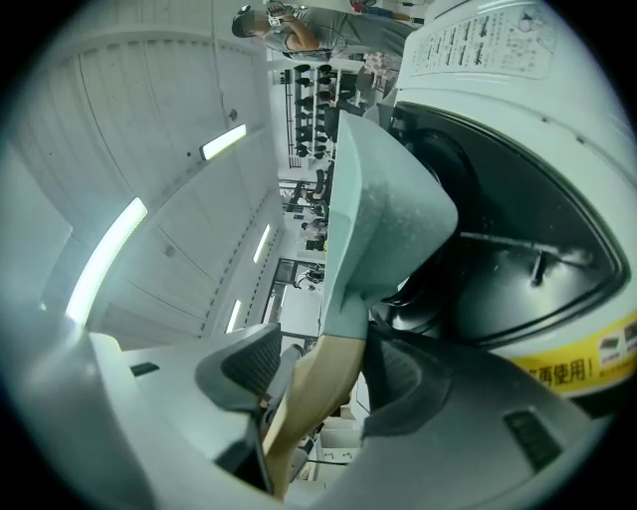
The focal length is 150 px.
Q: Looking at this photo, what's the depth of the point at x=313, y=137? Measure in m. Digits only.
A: 2.52
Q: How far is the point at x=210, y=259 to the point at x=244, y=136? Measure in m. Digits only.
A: 2.31
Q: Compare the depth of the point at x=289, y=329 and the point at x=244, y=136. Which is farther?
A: point at x=289, y=329
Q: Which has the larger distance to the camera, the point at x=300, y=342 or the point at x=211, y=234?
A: point at x=300, y=342
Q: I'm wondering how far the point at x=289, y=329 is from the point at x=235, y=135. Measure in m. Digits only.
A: 4.44
